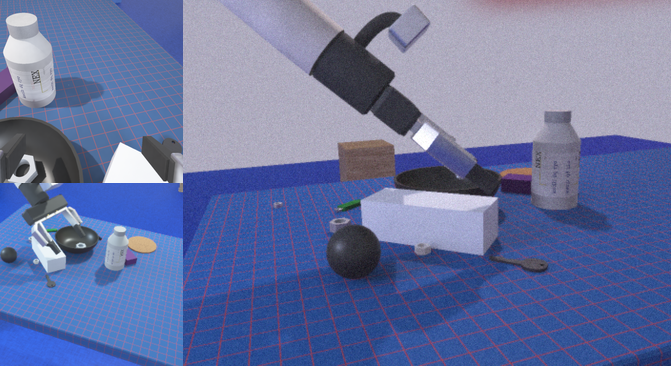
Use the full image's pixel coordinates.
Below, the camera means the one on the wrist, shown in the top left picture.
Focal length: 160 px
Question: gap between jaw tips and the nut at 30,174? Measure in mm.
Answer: 63

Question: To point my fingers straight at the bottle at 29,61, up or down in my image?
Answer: up

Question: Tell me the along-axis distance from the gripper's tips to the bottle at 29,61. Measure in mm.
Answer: 42

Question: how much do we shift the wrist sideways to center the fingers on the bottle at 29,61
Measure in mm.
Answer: left by 54

